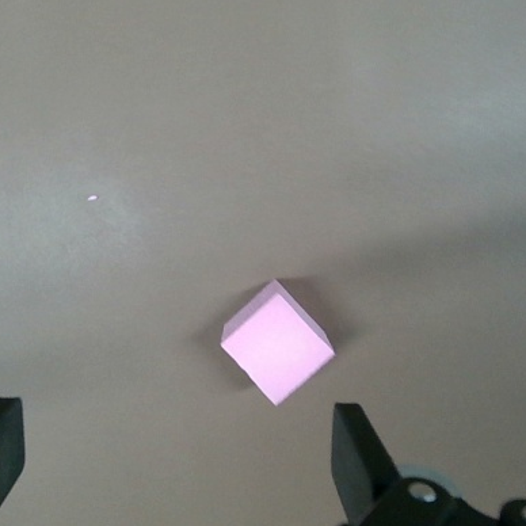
**will need to grip the pink block located at 275,340, how wide is it
Report lengths in cm. Tell me briefly.**
7.2 centimeters, roughly.

**Tell me how far into the scene the pink block located at 275,340 sits, measured from the camera. Report lengths in cm. Tell me briefly.**
It's roughly 39.0 centimeters from the lens.

